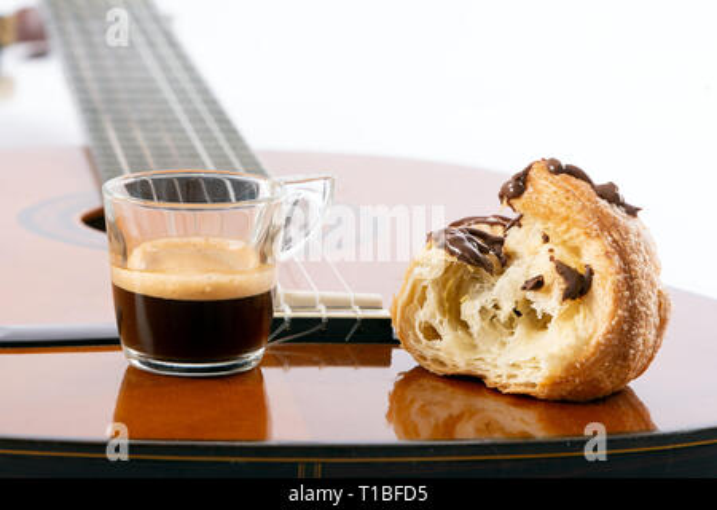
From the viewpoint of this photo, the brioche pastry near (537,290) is 55.5 centimeters away.
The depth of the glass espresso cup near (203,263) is 57.1 centimeters.
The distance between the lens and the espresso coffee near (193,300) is 56.2 centimeters.
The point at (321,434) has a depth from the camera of 52.5 centimeters.
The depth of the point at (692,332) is 64.6 centimeters.
